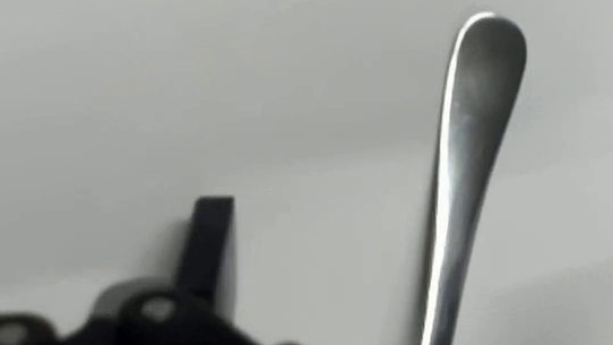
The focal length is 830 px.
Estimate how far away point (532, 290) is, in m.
0.190
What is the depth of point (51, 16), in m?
0.161
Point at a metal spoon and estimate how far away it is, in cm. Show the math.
Position in the image: (472, 144)
Edges: (418, 334), (499, 16)
Size in the image = √((499 − 418)² + (334 − 16)²) = 328 px
Real size ≈ 7.6 cm
Distance from the camera = focal length × real size / size in the image = 830 × 7.6 / 328 = 19.2 cm
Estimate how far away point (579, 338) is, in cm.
19.3
